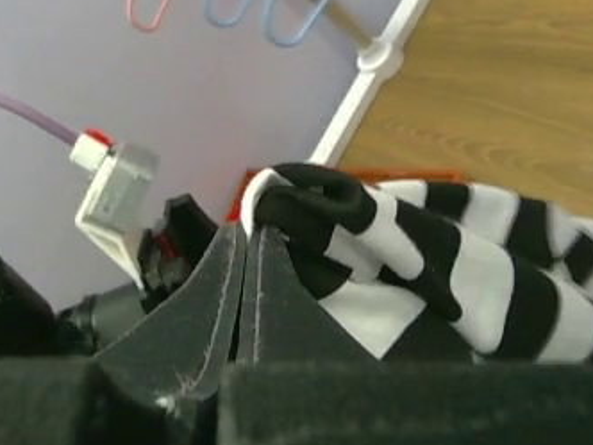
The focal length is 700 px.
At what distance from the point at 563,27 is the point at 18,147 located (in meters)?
0.615

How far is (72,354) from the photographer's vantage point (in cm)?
39.6

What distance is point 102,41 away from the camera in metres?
0.780

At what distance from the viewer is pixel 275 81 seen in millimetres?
925

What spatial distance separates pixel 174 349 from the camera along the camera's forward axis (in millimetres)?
84

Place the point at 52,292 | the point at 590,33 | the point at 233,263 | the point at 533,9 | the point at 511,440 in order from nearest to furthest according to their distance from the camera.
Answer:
1. the point at 511,440
2. the point at 233,263
3. the point at 590,33
4. the point at 533,9
5. the point at 52,292

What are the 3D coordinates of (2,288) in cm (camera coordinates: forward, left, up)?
(35.2, 14.7, -3.3)

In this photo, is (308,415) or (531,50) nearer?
(308,415)

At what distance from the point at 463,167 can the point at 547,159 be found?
9.5 cm

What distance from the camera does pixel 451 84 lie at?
0.824 metres

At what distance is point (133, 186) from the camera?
0.370 meters

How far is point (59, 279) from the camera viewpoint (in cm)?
84.8

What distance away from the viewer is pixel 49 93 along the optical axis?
2.508 ft

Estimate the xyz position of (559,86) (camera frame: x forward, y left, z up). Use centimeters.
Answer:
(71.7, -27.1, 14.0)

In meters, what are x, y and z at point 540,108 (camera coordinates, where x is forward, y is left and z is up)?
(0.721, -0.252, 0.119)

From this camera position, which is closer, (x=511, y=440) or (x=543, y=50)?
(x=511, y=440)

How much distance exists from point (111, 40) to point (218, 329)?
757 millimetres

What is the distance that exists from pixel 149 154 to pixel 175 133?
49.5cm

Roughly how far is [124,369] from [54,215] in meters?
0.770

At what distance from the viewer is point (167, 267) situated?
1.329 feet

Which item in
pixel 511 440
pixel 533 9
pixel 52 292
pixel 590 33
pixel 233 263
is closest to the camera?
pixel 511 440

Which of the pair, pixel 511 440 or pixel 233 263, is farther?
pixel 233 263
